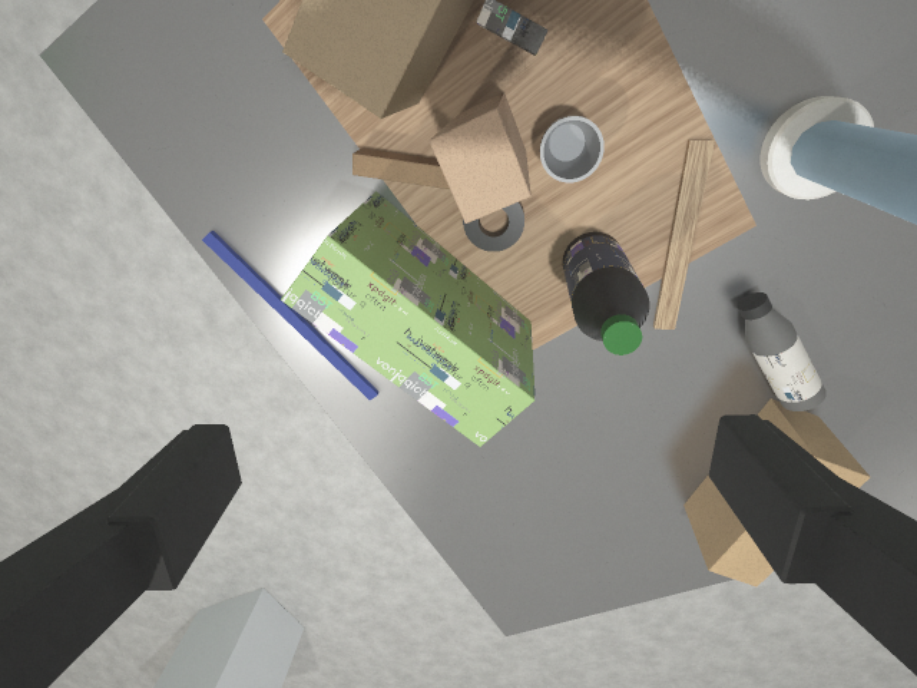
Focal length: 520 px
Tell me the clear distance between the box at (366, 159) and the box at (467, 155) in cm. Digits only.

1.6

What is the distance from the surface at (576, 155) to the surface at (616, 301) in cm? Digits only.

17.7

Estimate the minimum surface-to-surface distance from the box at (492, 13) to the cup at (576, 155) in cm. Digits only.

5.5

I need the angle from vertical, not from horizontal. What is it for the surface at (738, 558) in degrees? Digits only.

90

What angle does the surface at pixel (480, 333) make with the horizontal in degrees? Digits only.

90

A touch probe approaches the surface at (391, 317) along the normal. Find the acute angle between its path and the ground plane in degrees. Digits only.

90

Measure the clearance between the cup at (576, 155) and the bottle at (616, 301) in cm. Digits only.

6.7

